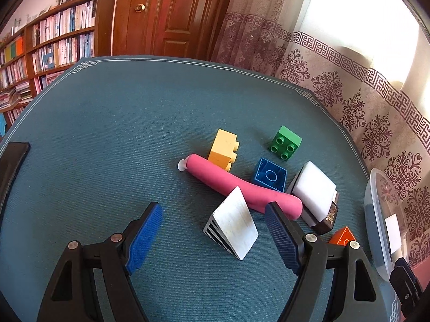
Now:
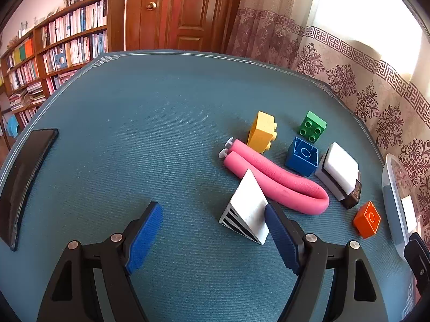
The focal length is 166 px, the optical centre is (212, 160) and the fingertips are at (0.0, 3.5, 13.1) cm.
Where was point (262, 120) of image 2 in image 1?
[220, 140]
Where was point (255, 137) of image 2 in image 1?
[212, 158]
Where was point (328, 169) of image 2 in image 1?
[297, 193]
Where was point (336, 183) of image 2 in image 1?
[307, 209]
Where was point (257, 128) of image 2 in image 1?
[212, 150]
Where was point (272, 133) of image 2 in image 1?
[230, 155]
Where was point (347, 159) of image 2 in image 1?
[322, 181]
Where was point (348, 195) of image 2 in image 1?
[320, 222]
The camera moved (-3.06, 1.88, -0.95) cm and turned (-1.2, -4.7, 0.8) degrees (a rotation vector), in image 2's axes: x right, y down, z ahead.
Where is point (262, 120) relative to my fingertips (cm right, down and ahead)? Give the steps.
Same point in image 1: (220, 140)
Lens distortion: small
Corrected for the turn = (220, 140) rotated by (1.2, 4.7, -0.8) degrees = (233, 136)
Disparity in x = 233 − 262 = -29 px
Pixels from centre = 233 − 212 = 21 px
Depth = (focal length × move right − pixels from centre × move ahead) ÷ disparity = (166 × (-3.06) − 21 × (-0.95)) ÷ (-29) = (-507.96 − (-19.95)) ÷ (-29) = -488.01 ÷ (-29) = 16.8 cm
Right of the camera ≈ 5.3 cm
Down from the camera ≈ -4.3 cm
Offset = (right, down, depth) − fingertips = (5.3, -4.3, 16.8) − (0.0, 3.5, 13.1) = (5.3, -7.8, 3.7) cm
Is that point where the fingertips would close? no
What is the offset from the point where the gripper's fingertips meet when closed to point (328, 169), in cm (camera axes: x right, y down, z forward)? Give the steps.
Same point in image 1: (297, 193)
Lens distortion: too large to triangulate
Depth by eye ≈ 14.7 cm
Right of the camera ≈ 12.5 cm
Down from the camera ≈ 0.9 cm
Offset = (right, down, depth) − fingertips = (12.5, 0.9, 14.7) − (0.0, 3.5, 13.1) = (12.5, -2.6, 1.6) cm
Is that point where the fingertips would close? no
